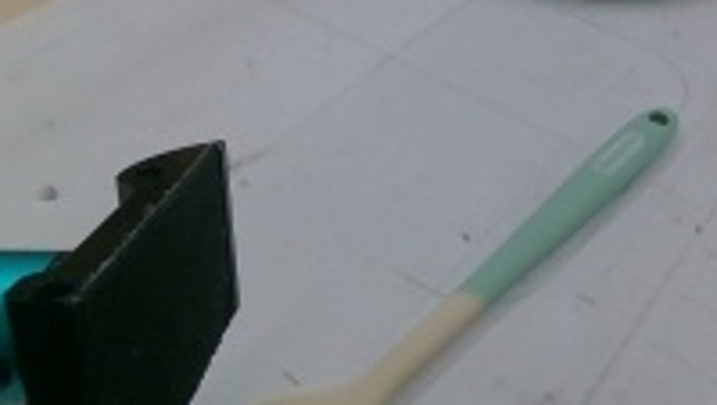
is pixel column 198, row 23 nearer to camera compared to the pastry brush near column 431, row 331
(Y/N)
N
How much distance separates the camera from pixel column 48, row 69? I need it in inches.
11.1 inches
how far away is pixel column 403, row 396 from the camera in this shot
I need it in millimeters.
189 millimeters
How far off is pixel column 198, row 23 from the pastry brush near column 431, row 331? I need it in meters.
0.165 meters
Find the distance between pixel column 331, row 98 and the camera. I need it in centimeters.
26.9 centimeters
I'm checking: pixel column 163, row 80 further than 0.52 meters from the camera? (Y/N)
N
